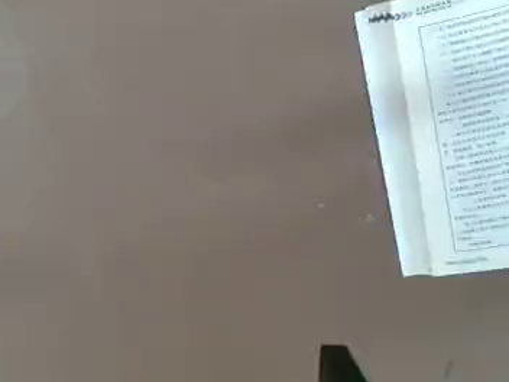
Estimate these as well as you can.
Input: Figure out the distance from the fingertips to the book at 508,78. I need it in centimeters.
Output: 39.6 centimeters.
